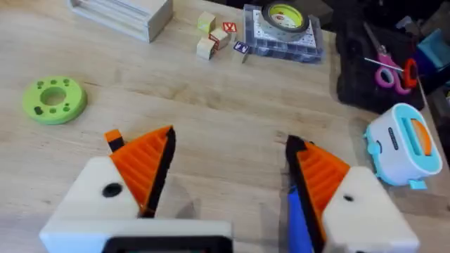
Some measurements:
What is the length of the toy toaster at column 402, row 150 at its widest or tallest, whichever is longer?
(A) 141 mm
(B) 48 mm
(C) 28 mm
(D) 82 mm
(A)
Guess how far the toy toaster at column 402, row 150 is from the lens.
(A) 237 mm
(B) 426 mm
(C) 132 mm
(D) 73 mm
(B)
